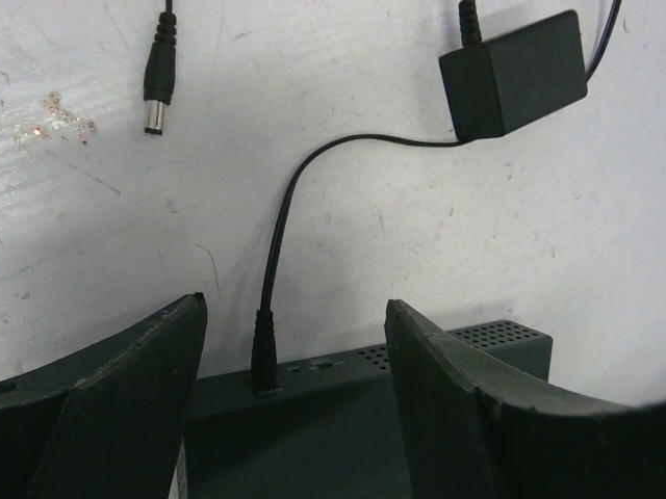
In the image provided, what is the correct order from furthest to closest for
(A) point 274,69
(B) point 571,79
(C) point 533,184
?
(C) point 533,184, (B) point 571,79, (A) point 274,69

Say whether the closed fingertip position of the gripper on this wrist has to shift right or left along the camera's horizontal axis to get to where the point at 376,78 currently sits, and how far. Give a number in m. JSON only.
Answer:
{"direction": "right", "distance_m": 0.029}

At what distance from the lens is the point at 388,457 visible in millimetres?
168

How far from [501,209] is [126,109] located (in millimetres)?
160

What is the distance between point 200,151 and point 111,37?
0.04m

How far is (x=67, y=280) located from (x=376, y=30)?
13.5 centimetres

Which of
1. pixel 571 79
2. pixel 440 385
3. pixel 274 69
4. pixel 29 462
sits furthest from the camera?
pixel 571 79

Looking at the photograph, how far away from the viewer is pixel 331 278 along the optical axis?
173mm

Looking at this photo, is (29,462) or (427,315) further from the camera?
(427,315)

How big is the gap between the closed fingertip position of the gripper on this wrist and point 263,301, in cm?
1.3

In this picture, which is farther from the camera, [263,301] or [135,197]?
[263,301]

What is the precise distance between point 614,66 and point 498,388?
0.22m

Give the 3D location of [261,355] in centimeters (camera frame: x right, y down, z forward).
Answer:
(-2.4, 3.5, 15.0)

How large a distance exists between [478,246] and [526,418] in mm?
159

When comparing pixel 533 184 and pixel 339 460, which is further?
pixel 533 184

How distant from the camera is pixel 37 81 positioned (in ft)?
0.39

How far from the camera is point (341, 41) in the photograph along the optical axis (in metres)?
0.16

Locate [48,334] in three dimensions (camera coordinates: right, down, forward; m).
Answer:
(-0.086, 0.026, 0.130)

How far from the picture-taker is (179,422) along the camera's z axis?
0.407ft

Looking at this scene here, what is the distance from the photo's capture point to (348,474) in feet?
0.53

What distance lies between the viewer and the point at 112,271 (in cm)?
13.6

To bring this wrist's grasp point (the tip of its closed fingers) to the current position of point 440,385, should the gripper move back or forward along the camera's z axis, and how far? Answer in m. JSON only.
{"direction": "back", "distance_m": 0.061}

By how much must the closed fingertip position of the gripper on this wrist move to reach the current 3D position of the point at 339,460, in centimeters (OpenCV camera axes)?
(1.6, 5.5, 0.9)

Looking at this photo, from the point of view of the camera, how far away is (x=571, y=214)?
0.23m

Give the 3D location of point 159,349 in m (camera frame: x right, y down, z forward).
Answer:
(-0.043, 0.025, 0.108)

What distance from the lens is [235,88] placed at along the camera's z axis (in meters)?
0.14

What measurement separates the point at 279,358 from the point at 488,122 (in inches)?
4.68
